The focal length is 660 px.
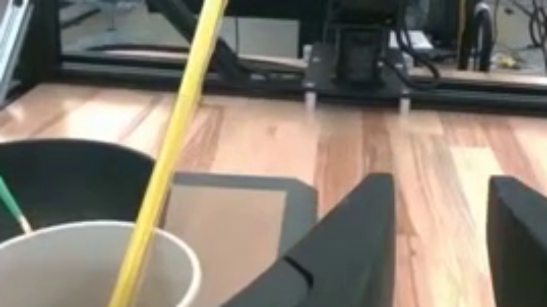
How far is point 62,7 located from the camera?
3110 millimetres

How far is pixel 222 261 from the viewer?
0.46 metres

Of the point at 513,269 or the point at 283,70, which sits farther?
the point at 283,70

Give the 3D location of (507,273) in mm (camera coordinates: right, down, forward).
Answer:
(33, 17, 90)

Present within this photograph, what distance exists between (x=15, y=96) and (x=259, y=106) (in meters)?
0.26

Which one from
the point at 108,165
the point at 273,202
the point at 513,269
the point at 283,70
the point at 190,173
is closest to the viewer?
the point at 513,269

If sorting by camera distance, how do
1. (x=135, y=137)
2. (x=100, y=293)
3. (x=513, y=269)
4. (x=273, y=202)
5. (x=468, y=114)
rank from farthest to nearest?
(x=468, y=114) → (x=135, y=137) → (x=273, y=202) → (x=100, y=293) → (x=513, y=269)

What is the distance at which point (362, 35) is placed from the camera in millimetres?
739

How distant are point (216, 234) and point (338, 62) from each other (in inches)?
13.24

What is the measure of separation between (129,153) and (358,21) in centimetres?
38.6

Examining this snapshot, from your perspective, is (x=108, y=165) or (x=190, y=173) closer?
(x=108, y=165)

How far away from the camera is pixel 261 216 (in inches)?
20.22

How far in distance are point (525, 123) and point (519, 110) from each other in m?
0.03

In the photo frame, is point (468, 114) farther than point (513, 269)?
Yes

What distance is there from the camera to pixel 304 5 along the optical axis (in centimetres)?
111.7

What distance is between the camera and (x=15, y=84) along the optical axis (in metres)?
0.76

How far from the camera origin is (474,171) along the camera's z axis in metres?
0.59

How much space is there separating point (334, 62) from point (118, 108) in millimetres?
262

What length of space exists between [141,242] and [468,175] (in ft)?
1.27

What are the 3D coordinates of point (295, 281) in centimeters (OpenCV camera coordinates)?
(0.3, 1.3, 7.0)

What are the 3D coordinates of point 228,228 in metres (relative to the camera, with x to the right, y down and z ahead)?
(-0.030, 0.053, 0.497)

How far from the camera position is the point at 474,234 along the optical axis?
0.49 m

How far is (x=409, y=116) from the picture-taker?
2.366 feet
